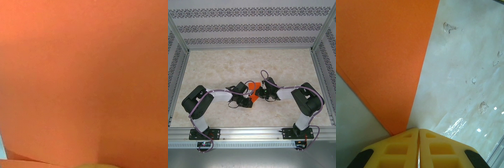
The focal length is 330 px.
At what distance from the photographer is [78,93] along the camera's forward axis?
9.4cm

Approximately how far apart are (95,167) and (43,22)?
0.144 feet

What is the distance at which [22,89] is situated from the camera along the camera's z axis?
0.113 metres

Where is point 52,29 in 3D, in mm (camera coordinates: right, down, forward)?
(-9, -16, 95)

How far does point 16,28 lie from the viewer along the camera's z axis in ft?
0.351

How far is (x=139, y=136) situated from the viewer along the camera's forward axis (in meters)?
0.082

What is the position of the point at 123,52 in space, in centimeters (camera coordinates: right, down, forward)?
(1.0, -0.8, 7.9)

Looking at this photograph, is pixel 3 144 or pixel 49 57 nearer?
pixel 49 57

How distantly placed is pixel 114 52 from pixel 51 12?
0.081 ft

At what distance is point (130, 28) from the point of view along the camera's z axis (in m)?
0.076

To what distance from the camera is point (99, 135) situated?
9.2cm

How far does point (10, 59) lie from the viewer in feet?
0.374

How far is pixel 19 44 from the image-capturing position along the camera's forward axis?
0.355 feet

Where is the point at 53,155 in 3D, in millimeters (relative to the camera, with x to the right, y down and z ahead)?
(-10, 23, 109)

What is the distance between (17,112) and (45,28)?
3.6cm

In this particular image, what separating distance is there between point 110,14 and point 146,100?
0.022 m

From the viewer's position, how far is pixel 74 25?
8.9 centimetres
